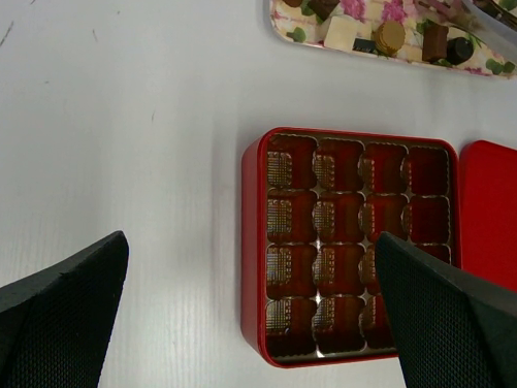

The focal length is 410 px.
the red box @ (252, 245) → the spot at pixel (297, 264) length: 4.3 cm
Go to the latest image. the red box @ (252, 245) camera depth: 31.8 cm
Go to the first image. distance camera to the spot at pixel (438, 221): 35.6 cm
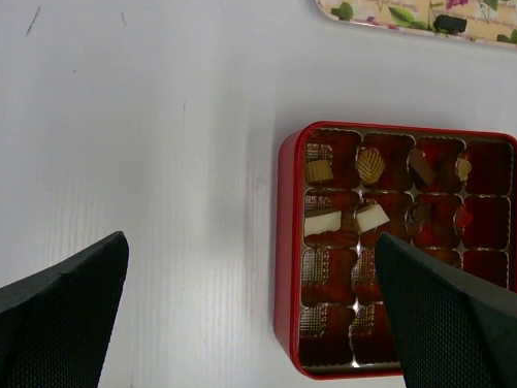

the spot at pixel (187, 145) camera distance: 31.9 cm
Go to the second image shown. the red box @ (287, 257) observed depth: 29.7 cm
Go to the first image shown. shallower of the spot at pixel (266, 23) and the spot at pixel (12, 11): the spot at pixel (12, 11)
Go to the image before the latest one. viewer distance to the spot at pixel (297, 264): 33.2 cm
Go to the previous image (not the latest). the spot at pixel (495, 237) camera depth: 42.5 cm
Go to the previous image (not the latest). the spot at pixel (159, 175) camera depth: 33.6 cm
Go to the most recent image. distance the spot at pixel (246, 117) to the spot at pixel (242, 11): 8.5 cm
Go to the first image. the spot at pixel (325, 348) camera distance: 31.3 cm
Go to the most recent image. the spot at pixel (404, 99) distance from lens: 35.4 cm
